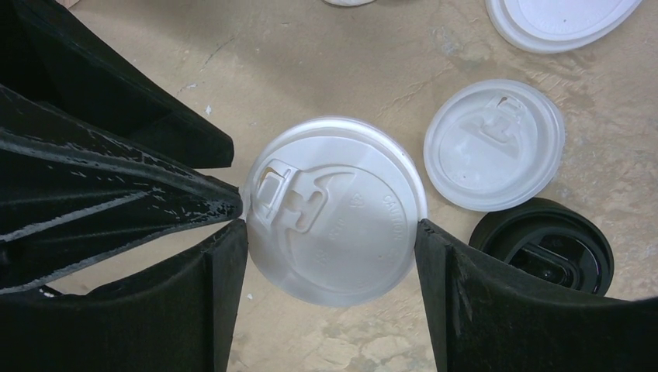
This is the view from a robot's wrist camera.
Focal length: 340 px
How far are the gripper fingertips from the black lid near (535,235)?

About 6.0 in

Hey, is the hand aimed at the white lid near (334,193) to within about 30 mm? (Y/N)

Y

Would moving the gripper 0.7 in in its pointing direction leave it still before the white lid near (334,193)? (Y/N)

N

